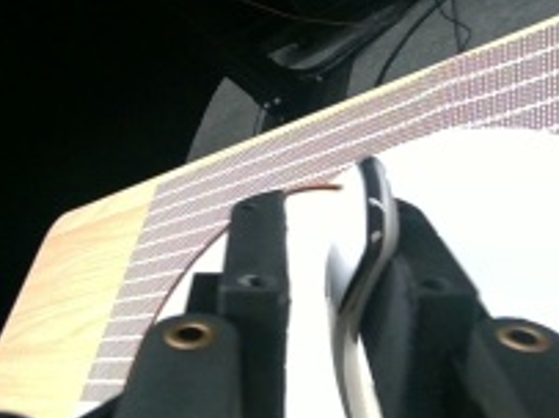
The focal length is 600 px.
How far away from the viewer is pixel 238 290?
0.08m

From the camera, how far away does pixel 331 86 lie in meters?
1.63

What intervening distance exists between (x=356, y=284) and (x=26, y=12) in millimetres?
1354

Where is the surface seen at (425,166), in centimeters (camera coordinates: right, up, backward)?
(5.4, 1.6, -22.4)

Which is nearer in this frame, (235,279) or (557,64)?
(235,279)

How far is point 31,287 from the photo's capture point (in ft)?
1.66

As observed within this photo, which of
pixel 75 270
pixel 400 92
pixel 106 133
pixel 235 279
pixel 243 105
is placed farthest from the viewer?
pixel 243 105

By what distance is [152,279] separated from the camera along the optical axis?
36.2 cm

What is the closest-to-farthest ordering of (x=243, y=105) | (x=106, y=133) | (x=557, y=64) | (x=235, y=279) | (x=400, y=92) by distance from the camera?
(x=235, y=279)
(x=557, y=64)
(x=400, y=92)
(x=106, y=133)
(x=243, y=105)

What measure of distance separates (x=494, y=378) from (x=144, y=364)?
38 mm

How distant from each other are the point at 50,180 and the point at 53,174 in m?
0.02

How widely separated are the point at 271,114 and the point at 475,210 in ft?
4.61

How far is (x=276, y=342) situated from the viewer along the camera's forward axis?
0.08 m

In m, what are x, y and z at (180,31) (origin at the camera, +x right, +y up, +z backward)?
(-0.253, 0.453, -1.507)

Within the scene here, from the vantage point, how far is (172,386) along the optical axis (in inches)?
2.40

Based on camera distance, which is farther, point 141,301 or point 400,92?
point 141,301

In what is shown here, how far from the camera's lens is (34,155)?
1.23 meters

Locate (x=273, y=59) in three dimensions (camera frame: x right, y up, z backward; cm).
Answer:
(-1.7, 44.1, -175.0)

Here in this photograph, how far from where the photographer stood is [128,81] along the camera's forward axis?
1440 millimetres

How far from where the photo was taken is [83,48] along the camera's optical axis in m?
1.35

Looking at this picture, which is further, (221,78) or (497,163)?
(221,78)

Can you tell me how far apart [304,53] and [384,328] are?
66.78 inches

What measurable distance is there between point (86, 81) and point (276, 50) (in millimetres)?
607
